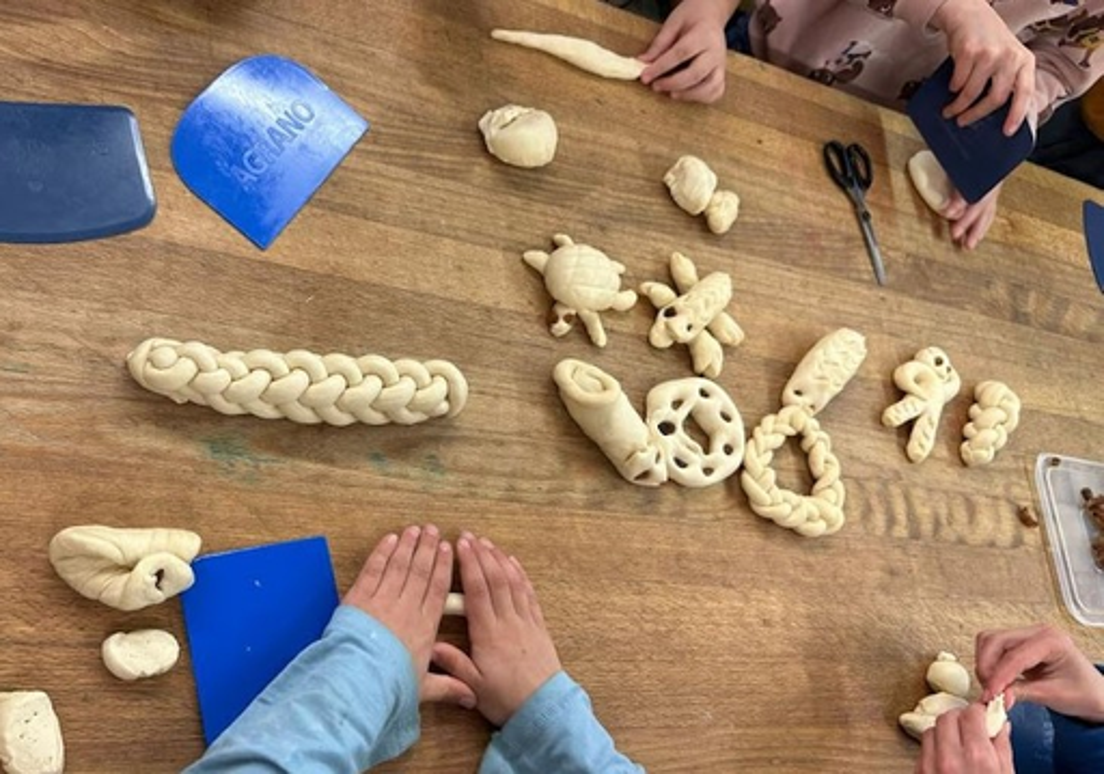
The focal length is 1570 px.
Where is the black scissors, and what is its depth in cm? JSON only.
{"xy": [857, 190], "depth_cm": 153.6}
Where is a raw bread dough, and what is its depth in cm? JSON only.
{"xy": [300, 382], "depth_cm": 114.1}
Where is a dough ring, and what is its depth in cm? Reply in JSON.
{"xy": [788, 501], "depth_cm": 133.8}
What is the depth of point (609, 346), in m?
1.330
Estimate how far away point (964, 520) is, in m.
1.473
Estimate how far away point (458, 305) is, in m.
1.266
